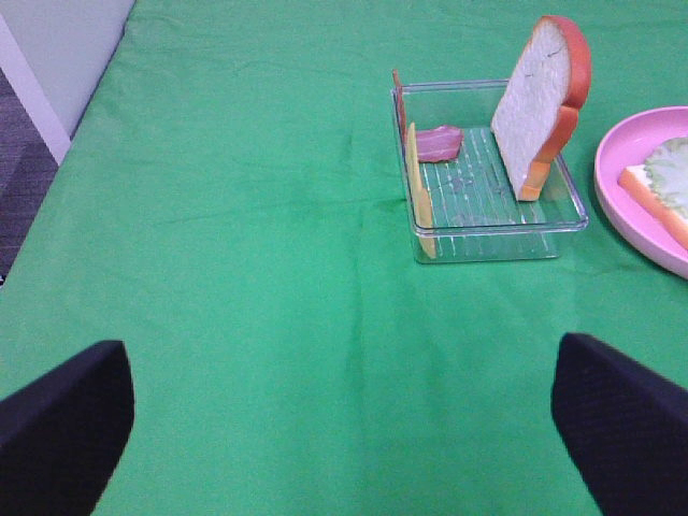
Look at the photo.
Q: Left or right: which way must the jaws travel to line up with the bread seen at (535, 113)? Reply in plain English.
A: In this image, the bread seen at (535, 113) sits on the gripper's right.
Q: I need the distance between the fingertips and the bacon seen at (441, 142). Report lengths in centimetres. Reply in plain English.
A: Distance from the claw tips to the bacon seen at (441, 142) is estimated at 43.3 centimeters.
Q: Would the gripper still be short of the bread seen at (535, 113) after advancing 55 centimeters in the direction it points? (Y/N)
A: N.
